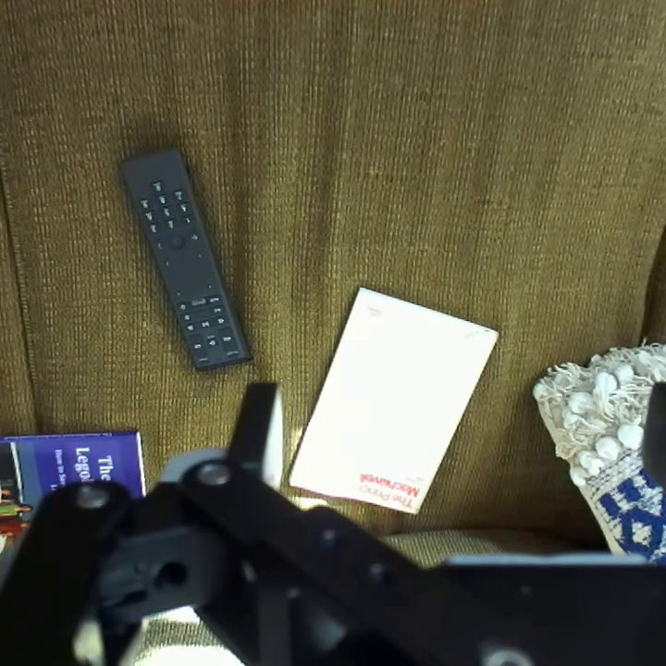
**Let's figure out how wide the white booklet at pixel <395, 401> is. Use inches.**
5.0

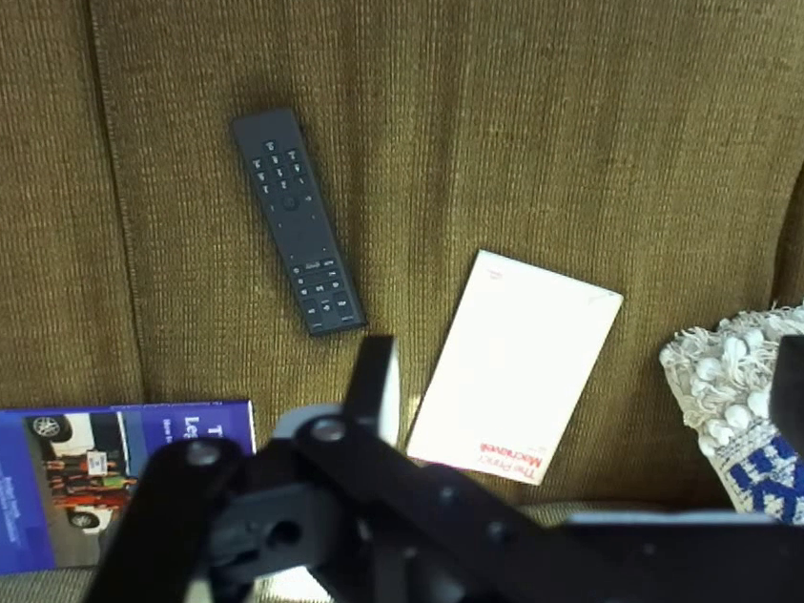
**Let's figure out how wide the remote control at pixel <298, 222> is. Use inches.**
1.7

